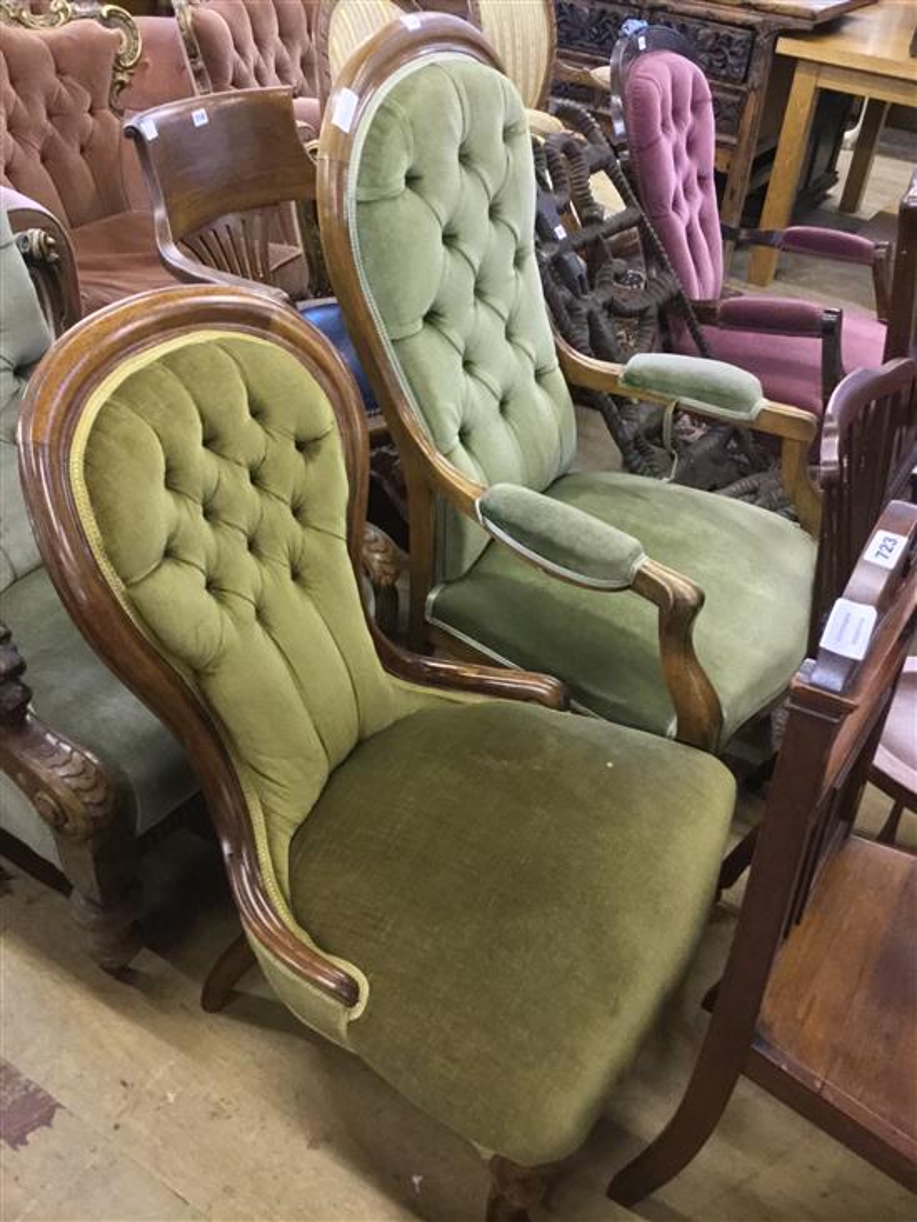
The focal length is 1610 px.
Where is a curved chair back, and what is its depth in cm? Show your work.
Position in the image: (222, 560)
Opposite edges: (155, 294), (329, 1021)
Size in pixels = sqrt((329 - 155)^2 + (1021 - 294)^2) = 748 px
Real size: about 72.8 cm
Depth = focal length * real size / size in pixels = 1610 * 72.8 / 748 = 156.7 cm
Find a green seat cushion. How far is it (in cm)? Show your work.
Position in the image: (511, 907)
Opposite edges: (467, 1137), (551, 714)
Size in pixels = sqrt((551 - 467)^2 + (1137 - 714)^2) = 431 px
Real size: about 41.7 cm
Depth = focal length * real size / size in pixels = 1610 * 41.7 / 431 = 155.8 cm
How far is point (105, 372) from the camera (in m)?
1.469
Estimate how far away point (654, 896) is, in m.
1.570
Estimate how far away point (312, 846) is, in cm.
163.4
